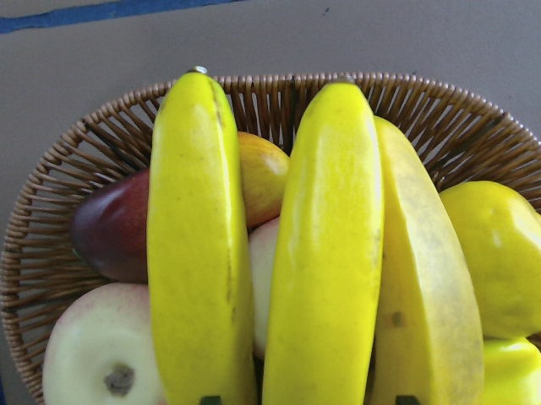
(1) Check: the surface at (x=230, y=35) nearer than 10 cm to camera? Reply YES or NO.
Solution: NO.
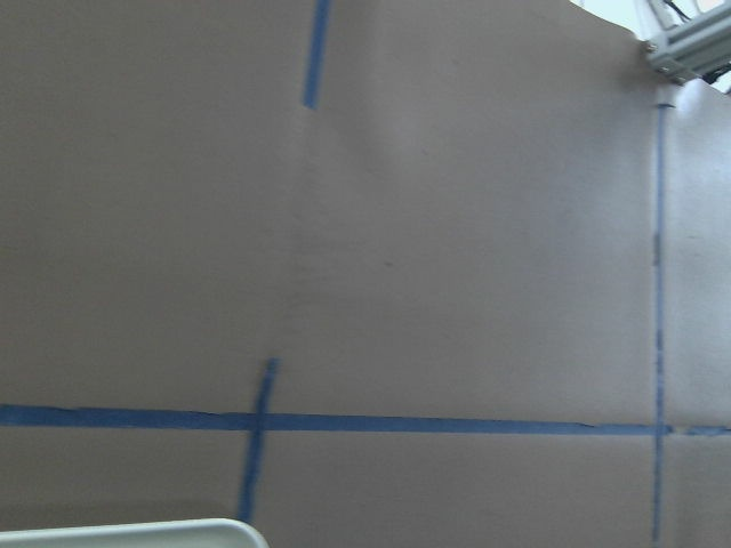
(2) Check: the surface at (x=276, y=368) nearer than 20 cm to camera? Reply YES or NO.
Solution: NO.
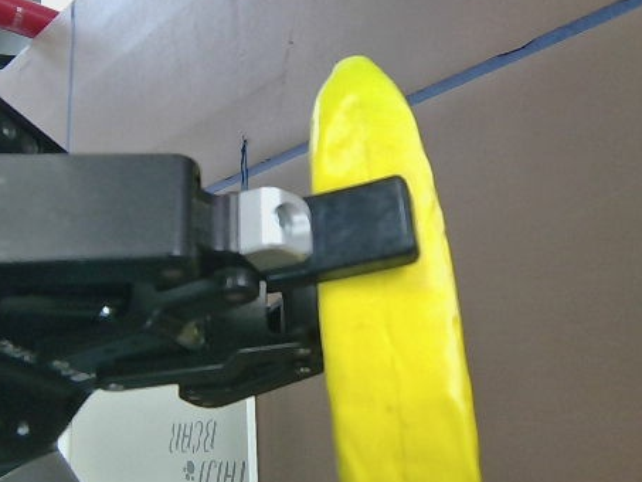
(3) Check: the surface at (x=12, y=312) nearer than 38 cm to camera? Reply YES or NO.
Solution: YES.
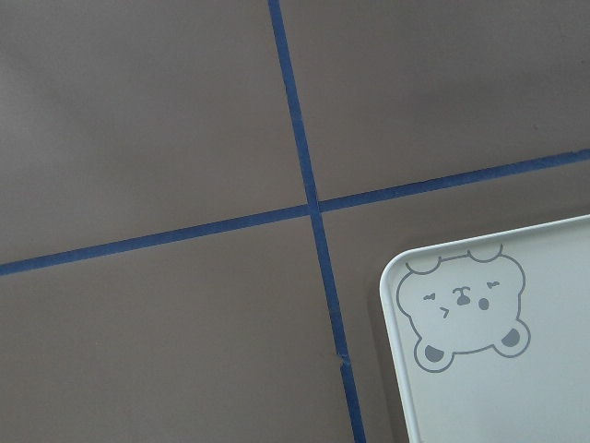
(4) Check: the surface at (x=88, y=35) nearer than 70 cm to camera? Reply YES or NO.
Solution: YES.
